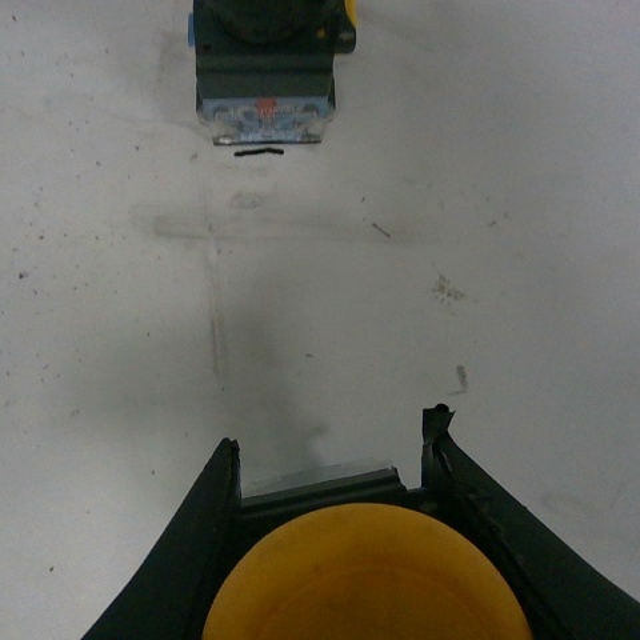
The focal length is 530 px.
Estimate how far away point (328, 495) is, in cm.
9.4
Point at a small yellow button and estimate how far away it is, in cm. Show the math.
Pixel: (367, 572)
Endpoints: (232, 572), (499, 572)
Apparent span = 499 - 232 = 267 px
Real span ≈ 3.2 cm
Depth = focal length × real span / apparent span = 530 × 3.2 / 267 = 6.4 cm
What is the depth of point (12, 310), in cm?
15.2
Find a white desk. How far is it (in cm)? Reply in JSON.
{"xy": [40, 334], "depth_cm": 15.1}
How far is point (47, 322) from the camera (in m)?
0.151
